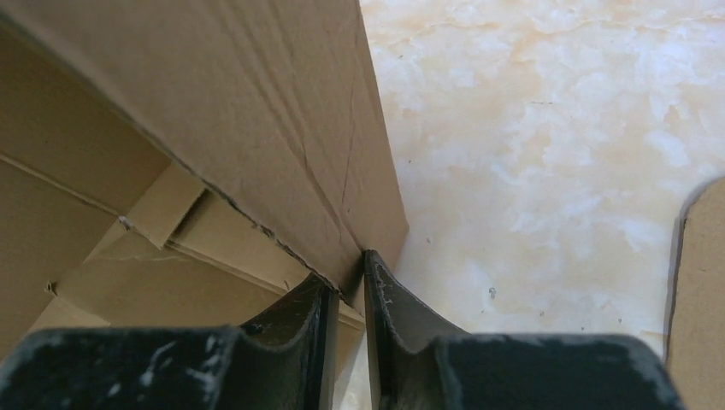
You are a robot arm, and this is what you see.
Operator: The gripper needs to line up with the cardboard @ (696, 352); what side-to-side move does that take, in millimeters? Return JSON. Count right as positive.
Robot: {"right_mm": 156}
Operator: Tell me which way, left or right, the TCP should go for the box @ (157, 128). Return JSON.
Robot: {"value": "left"}
